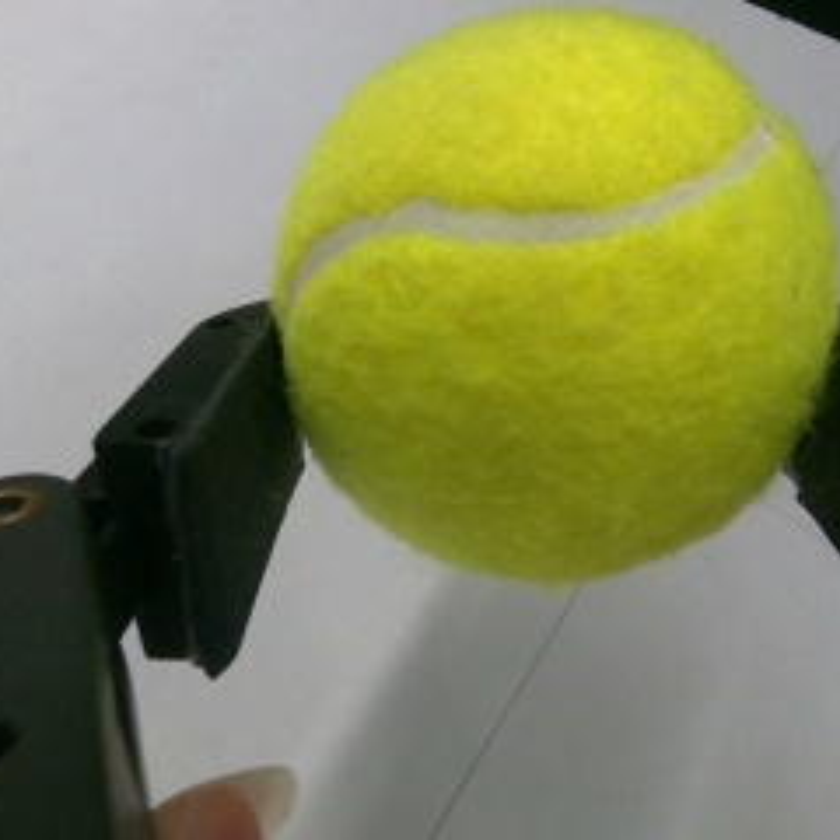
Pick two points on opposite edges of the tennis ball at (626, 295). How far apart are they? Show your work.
Real size ≈ 5.3 cm
Endpoints: (274, 295), (838, 295)
Size in the image = 838 - 274 = 564 px
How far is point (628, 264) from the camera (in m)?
0.059
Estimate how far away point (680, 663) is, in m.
0.181
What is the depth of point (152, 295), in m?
0.220
